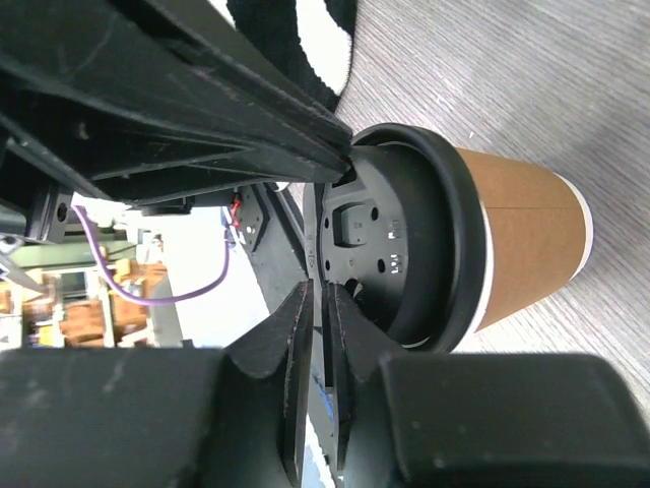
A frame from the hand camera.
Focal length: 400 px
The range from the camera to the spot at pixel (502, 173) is 13.3 cm.
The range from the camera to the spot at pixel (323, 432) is 38.6 cm.
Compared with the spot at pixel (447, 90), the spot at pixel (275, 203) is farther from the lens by 22.7 cm.
